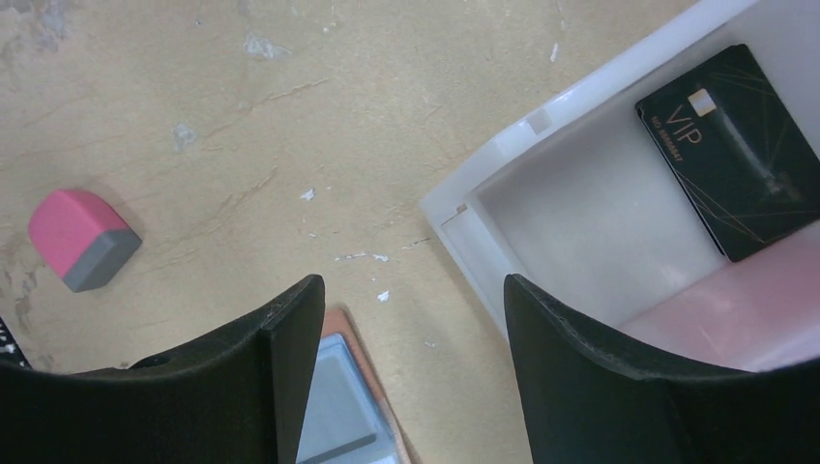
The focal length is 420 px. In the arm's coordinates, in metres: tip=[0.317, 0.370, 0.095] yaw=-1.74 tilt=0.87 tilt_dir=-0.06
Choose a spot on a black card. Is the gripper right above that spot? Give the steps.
Black card: pixel (744, 163)
Spot straight below the gripper: (434, 261)
Offset right in the picture: about 0.150 m
Offset up in the picture: about 0.048 m
Picture right, in the arm's axes = (cos(yaw), sin(yaw)) = (cos(-1.74), sin(-1.74)) = (-0.168, -0.986)
Picture up, in the arm's axes = (-sin(yaw), cos(yaw)) = (0.986, -0.168)
Move = offset right * picture right + offset up * picture up = 0.150 * (-0.168, -0.986) + 0.048 * (0.986, -0.168) = (0.022, -0.156) m
Goal = tip + move = (0.317, 0.370) + (0.022, -0.156) = (0.339, 0.214) m
Distance to move = sqrt(0.022^2 + (-0.156)^2) = 0.158 m
Lined up (within 0.02 m)? 0.158 >= 0.02, so no
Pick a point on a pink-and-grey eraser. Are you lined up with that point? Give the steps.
Pink-and-grey eraser: pixel (86, 242)
Spot straight below the gripper: (434, 261)
Offset right in the picture: about -0.197 m
Offset up in the picture: about 0.011 m
Picture right, in the arm's axes = (cos(yaw), sin(yaw)) = (cos(-1.74), sin(-1.74)) = (-0.168, -0.986)
Picture up, in the arm's axes = (-sin(yaw), cos(yaw)) = (0.986, -0.168)
Move = offset right * picture right + offset up * picture up = -0.197 * (-0.168, -0.986) + 0.011 * (0.986, -0.168) = (0.044, 0.192) m
Goal = tip + move = (0.317, 0.370) + (0.044, 0.192) = (0.361, 0.562) m
Distance to move = sqrt(0.044^2 + 0.192^2) = 0.197 m
Lined up (within 0.02 m)? 0.197 >= 0.02, so no
